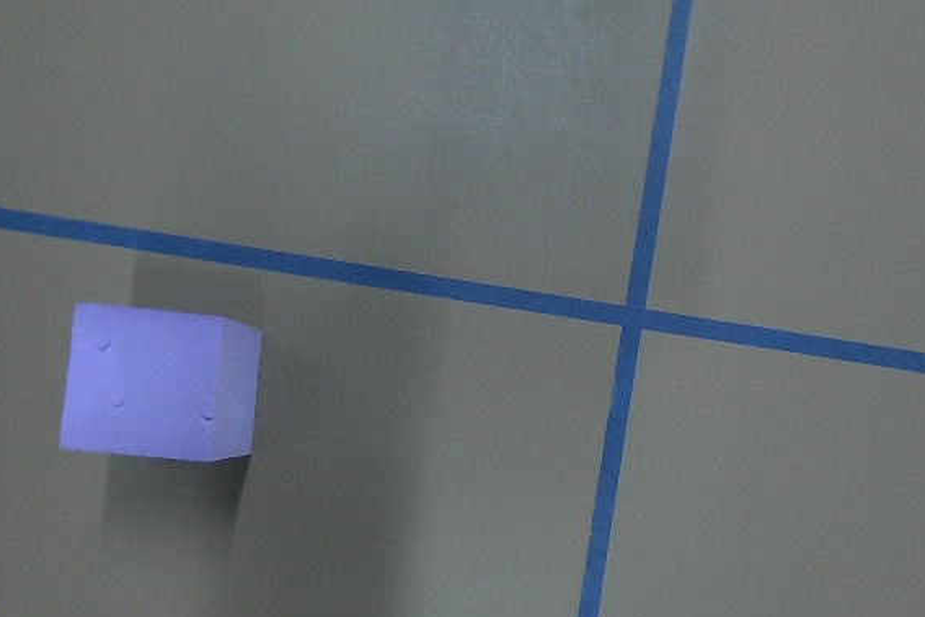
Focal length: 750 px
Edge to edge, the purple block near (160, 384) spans 77 millimeters.
